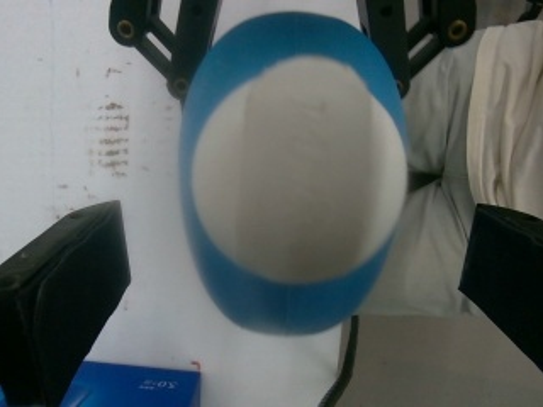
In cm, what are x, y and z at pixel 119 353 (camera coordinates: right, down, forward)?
(-15.8, 15.6, 37.6)

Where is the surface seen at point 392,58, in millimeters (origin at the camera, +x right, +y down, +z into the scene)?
(31, -38, 96)

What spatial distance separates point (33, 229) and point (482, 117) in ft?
1.696

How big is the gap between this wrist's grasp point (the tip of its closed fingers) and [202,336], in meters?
0.301

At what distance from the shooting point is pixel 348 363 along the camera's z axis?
0.386 meters

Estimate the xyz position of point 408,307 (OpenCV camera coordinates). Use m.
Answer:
(0.190, 0.146, 0.520)

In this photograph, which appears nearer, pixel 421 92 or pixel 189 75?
pixel 189 75

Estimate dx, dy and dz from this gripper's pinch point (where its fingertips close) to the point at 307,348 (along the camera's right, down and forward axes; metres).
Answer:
(0.031, 0.141, 0.263)

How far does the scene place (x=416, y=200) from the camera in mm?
537

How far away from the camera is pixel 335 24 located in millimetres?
66

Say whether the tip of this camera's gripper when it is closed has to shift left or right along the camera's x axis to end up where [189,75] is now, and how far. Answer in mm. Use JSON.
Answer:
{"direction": "left", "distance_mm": 27}

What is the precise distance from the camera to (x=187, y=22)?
0.296ft

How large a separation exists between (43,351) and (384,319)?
1109 mm

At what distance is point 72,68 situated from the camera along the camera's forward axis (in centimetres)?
34.9

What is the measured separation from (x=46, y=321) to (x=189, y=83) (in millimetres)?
66

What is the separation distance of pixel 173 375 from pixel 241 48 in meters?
0.377

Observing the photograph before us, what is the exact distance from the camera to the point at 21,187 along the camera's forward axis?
1.179 feet

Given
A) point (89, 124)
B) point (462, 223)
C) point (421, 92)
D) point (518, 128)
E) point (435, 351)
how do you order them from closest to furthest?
point (89, 124), point (518, 128), point (421, 92), point (462, 223), point (435, 351)

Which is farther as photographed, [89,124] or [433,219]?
[433,219]

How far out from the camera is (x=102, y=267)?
0.095 m

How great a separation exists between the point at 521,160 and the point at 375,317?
753 millimetres

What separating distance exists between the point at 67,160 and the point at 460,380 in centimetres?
118.0

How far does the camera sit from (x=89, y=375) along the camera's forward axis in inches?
13.89

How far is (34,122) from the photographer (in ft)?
1.160

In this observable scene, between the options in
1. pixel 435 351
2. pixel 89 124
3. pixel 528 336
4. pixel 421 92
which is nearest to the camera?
pixel 528 336

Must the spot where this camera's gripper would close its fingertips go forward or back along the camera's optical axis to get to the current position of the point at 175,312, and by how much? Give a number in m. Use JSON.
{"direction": "forward", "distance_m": 0.259}
